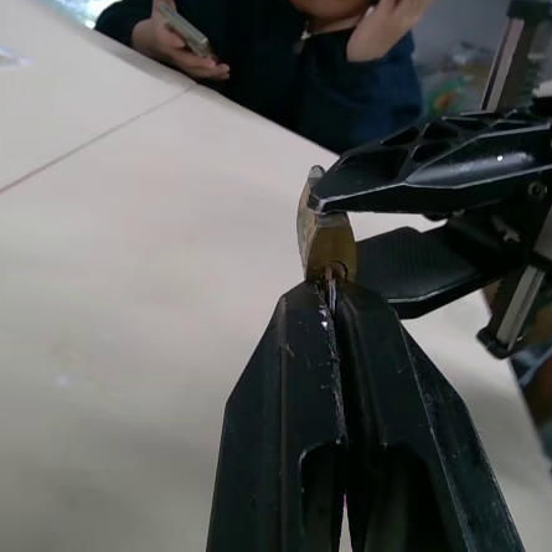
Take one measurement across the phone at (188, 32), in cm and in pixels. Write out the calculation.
True span: about 8.2 cm
Edges: (161, 6), (213, 57)
Span in the image = sqrt((213 - 161)^2 + (57 - 6)^2) = 73 px
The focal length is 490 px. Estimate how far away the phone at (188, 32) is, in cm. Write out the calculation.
Depth = focal length * true span / span in the image = 490 * 8.2 / 73 = 55.0 cm
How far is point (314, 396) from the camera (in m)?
0.06
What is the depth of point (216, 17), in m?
0.61
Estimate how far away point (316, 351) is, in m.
0.07
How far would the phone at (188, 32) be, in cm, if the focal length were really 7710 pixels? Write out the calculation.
Depth = focal length * true span / span in the image = 7710 * 8.2 / 73 = 866.1 cm
